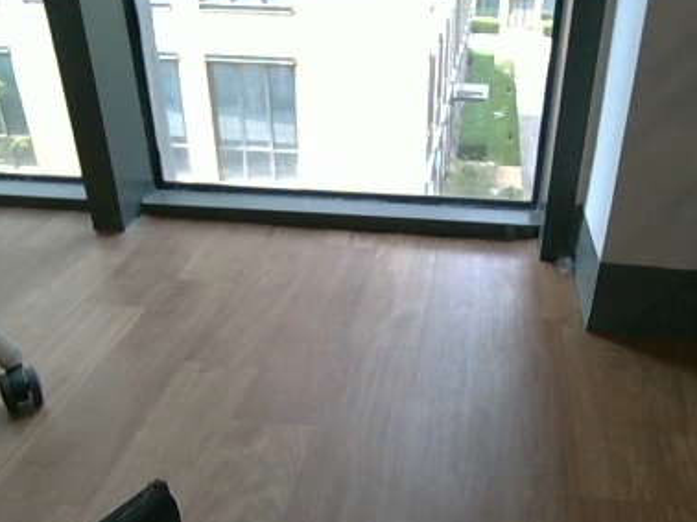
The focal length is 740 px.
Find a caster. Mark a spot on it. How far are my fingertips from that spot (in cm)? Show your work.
Where the fingertips would meet: at (470, 508), depth: about 10.2 cm
Caster: at (23, 397), depth: about 91.3 cm
Ahead = object depth - fingertip depth = 91.3 - 10.2 = 81.1 cm
Right of the fingertips: about -48.6 cm
Down from the fingertips: about 3.4 cm
Total distance = sqrt(ahead^2 + right^2 + down^2) = sqrt(81.1^2 + (-48.6)^2 + 3.4^2) = 94.6 cm
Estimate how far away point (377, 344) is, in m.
1.062
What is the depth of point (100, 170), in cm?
142.0
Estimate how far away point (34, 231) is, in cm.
143.5
